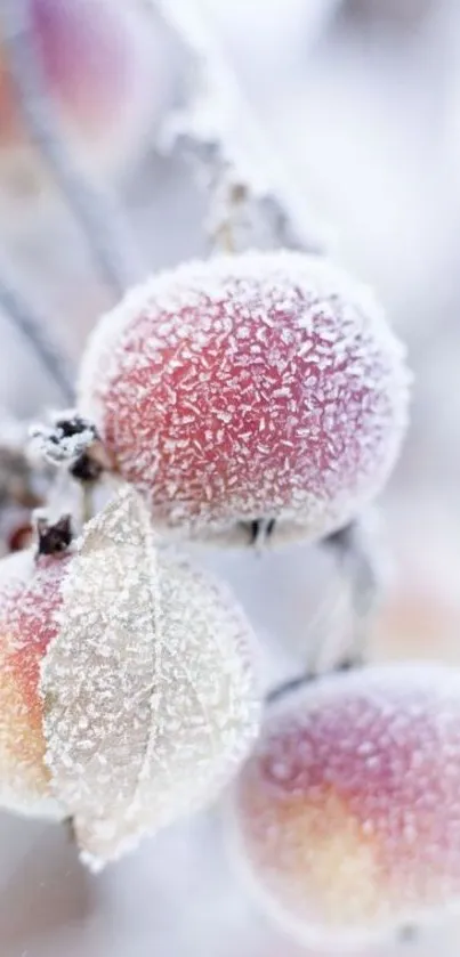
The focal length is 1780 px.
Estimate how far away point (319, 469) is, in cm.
19.2
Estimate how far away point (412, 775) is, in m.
0.222
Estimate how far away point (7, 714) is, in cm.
18.8
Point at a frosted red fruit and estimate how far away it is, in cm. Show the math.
Position in the image: (249, 394)
Opposite edges: (82, 373), (404, 412)
Size in the image = sqrt((404 - 82)^2 + (412 - 373)^2) = 324 px
Actual size: about 3.5 cm
Depth = focal length * actual size / size in the image = 1780 * 3.5 / 324 = 19.2 cm
